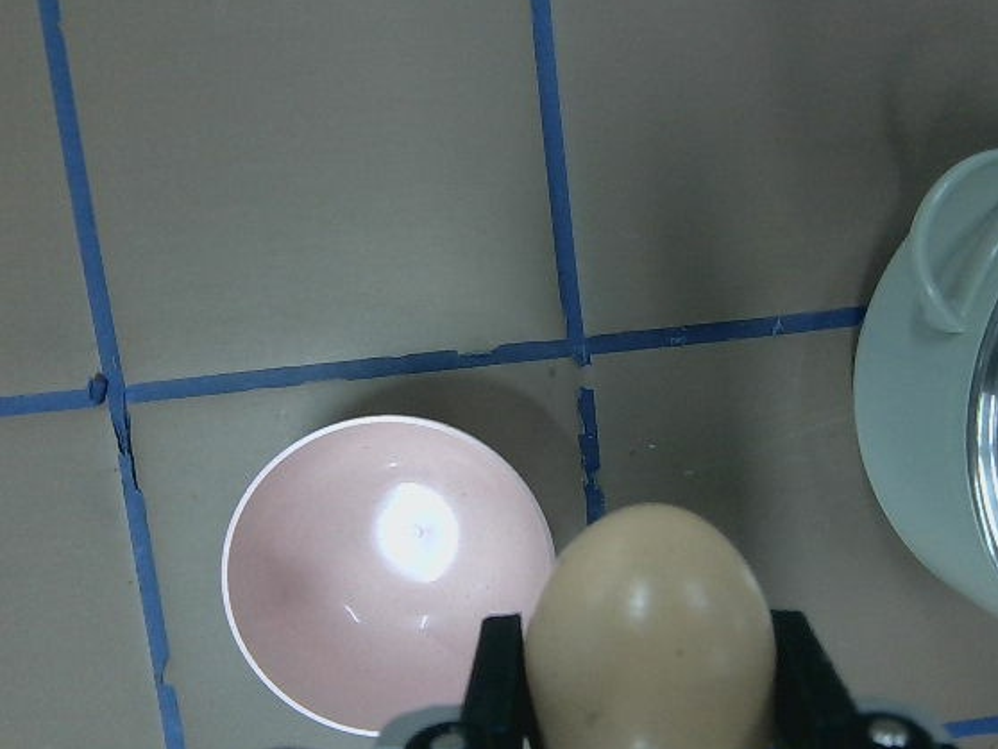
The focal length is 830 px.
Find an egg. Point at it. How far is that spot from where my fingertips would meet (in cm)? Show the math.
Where the fingertips would meet: pixel (641, 666), depth ≈ 16.0 cm
Egg: pixel (650, 642), depth ≈ 13.5 cm
Forward = object depth − fingertip depth = 13.5 − 16.0 = -2.5 cm
Right of the fingertips ≈ 0.0 cm
Down from the fingertips ≈ -1.3 cm
Distance = √(forward² + right² + down²) = √((-2.5)² + 0.0² + (-1.3)²) = 2.8 cm
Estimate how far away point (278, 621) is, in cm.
39.5
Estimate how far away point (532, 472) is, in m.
0.43
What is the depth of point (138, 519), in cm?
43.0
